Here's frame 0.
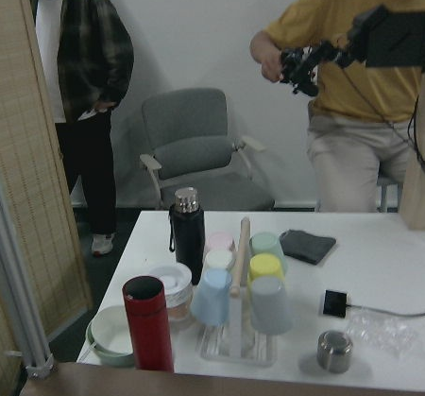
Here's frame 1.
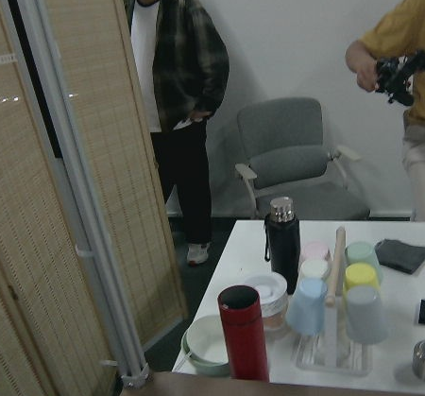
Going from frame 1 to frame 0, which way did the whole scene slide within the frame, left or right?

Left

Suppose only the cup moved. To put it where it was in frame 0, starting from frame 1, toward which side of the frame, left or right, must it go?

Left

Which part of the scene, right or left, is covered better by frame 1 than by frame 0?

Left

